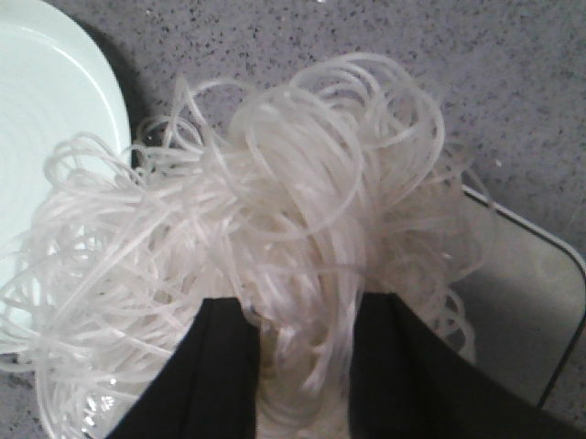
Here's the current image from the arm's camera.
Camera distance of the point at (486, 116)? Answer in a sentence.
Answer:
The depth of the point at (486, 116) is 22.5 cm.
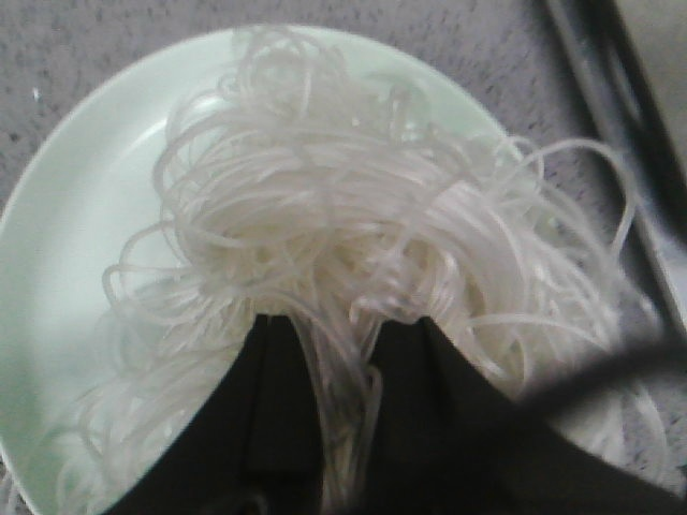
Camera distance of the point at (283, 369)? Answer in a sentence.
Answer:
The depth of the point at (283, 369) is 9.2 cm.
